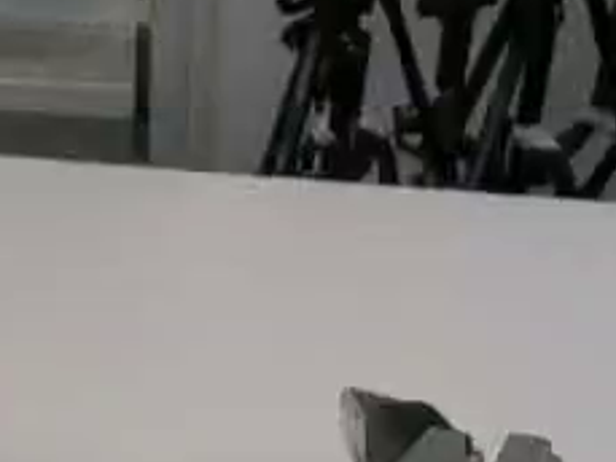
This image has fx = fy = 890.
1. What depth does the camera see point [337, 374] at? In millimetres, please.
424 mm
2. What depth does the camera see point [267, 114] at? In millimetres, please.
1629 mm
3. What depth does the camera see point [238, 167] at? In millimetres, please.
1657 mm
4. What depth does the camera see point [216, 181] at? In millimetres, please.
648 mm
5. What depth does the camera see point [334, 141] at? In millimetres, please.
1166 mm
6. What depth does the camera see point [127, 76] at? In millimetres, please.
1142 mm
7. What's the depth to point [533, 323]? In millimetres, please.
492 mm
